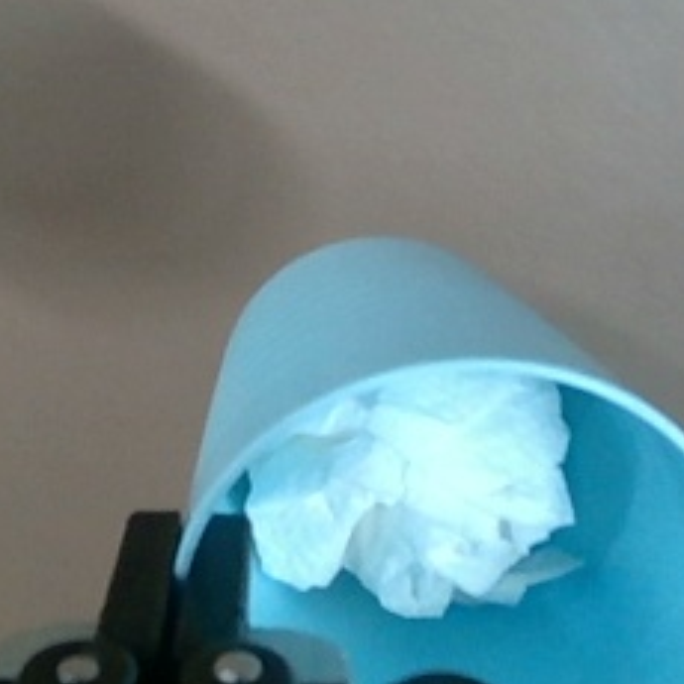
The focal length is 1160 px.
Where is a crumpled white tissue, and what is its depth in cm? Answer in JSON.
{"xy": [429, 489], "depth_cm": 17.9}
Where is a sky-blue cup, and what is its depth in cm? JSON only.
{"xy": [655, 569], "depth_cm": 16.9}
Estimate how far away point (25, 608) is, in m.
0.346
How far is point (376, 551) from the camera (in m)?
0.181
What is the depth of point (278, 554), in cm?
17.8
